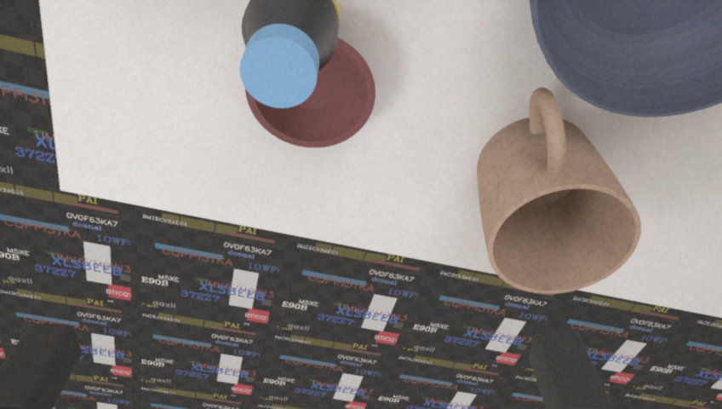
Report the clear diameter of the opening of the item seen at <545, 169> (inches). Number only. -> 3.3
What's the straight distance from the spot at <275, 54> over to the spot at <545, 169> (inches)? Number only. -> 7.1
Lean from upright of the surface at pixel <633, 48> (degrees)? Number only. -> 51
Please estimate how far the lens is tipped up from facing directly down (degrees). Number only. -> 39
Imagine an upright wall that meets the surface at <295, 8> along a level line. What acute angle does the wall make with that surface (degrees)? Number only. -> 18
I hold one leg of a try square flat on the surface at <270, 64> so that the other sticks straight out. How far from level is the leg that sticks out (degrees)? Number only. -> 90
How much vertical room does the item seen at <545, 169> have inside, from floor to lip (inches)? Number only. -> 3.1
